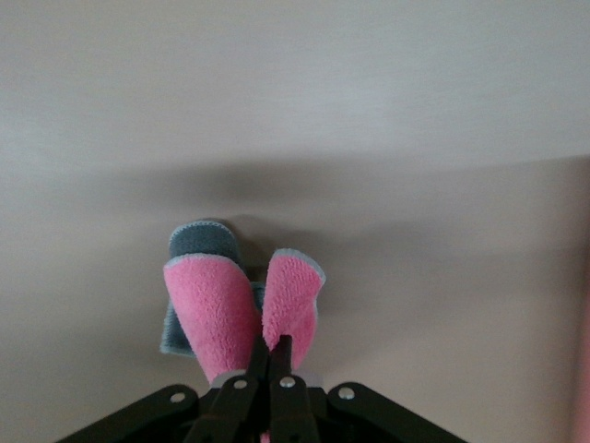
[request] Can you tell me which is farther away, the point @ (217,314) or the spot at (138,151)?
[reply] The spot at (138,151)
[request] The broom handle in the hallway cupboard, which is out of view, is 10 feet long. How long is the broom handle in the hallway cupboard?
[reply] The broom handle is 10 feet long.
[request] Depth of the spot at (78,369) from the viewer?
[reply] 11.4 inches
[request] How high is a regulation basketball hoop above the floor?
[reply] 10 feet (about 3.05 metres)
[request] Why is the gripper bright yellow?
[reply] It isn't yellow; it's black.
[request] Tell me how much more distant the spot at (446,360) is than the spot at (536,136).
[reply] 1.5 inches
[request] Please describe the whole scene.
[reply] A black gripper reaches in from the bottom of the view toward a fuzzy cloth that is pink on some parts and blue-grey on others. The cloth sits against a plain, pale surface with soft shadows across it. A strip of something pinkish shows at the right edge.
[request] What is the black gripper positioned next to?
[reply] The gripper's tips are right next to a bunched pink and blue-grey cloth.
